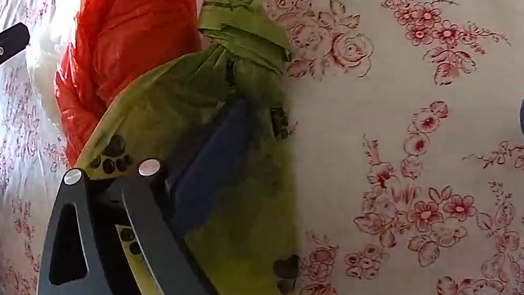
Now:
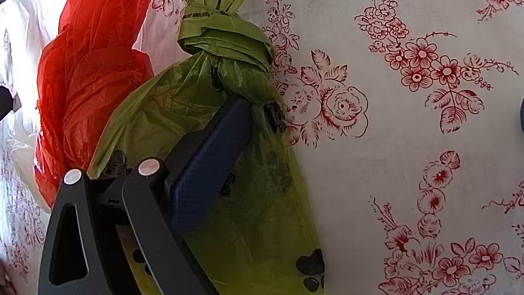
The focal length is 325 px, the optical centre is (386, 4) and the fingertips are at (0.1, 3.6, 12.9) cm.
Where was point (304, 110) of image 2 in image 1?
[316, 48]
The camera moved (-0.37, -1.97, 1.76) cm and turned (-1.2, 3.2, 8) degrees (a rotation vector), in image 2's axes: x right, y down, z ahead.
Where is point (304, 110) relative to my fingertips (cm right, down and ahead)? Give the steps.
Same point in image 1: (316, 48)
Lens distortion: too large to triangulate
Estimated depth ≈ 11.4 cm
Right of the camera ≈ -3.1 cm
Down from the camera ≈ 4.0 cm
From the fingertips = (right, down, depth) - fingertips = (-3.1, 4.0, 11.4) - (0.1, 3.6, 12.9) = (-3.2, 0.4, -1.5) cm
Is that point where the fingertips would close? maybe
